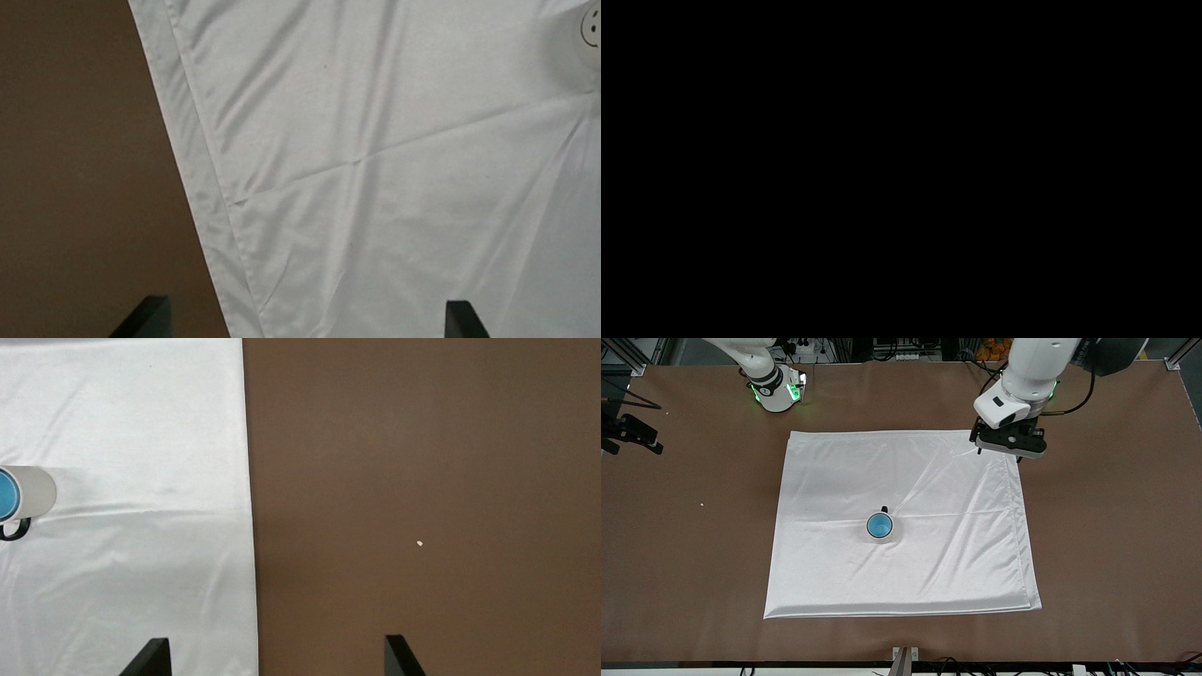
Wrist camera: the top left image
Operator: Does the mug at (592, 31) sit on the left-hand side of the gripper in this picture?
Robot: no
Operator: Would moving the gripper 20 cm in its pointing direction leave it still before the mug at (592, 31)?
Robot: yes
